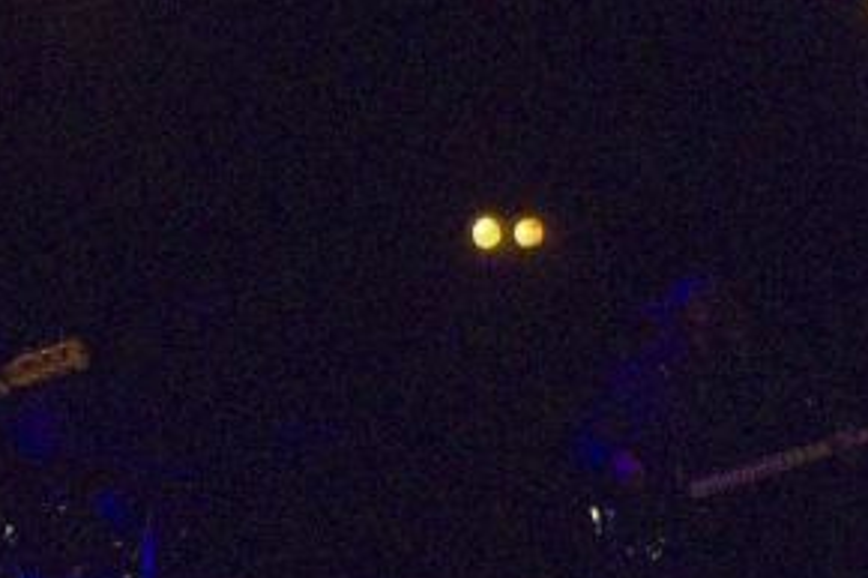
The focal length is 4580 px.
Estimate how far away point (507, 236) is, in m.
15.820
